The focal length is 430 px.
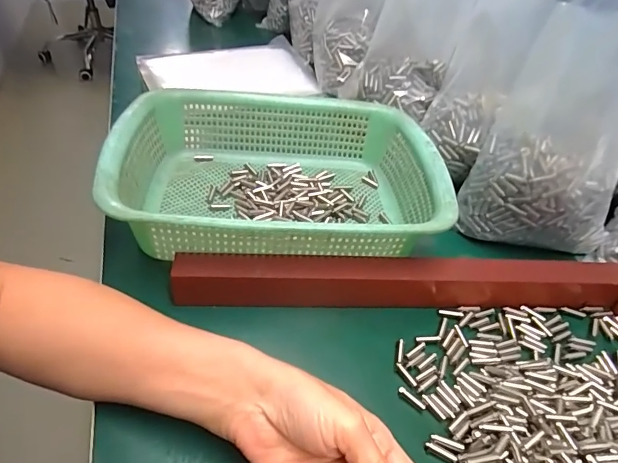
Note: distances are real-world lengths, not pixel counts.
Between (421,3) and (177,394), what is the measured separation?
0.481 m

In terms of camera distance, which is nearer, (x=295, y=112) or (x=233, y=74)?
(x=295, y=112)

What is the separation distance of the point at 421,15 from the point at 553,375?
0.406m

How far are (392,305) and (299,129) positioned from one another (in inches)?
9.22

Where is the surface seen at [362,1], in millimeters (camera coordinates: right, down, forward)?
(75, -324, 604)

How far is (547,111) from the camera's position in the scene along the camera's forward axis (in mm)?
445

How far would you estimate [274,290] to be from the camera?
0.347 m

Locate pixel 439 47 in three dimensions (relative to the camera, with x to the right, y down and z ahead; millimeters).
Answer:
(157, -222, 517)

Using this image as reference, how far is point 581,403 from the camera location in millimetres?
315

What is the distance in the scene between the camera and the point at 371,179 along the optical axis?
19.51 inches

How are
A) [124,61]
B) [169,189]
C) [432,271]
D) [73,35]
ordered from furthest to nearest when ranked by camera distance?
1. [73,35]
2. [124,61]
3. [169,189]
4. [432,271]

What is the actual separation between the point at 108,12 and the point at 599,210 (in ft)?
7.834

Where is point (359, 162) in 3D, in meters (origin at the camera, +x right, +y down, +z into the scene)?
(0.060, -0.082, 0.513)

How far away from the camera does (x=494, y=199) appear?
41.5cm

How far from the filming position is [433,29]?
50.8 centimetres

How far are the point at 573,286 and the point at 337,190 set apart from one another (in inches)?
9.68

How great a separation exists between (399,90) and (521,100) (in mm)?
147

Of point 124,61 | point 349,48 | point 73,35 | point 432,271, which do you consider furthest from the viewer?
point 73,35

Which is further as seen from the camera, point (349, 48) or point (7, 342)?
point (349, 48)

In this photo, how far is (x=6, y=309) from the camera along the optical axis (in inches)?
10.77

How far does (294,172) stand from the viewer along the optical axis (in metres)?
0.488

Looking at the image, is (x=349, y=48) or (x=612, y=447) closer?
(x=612, y=447)

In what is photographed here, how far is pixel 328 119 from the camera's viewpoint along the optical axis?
49.0cm
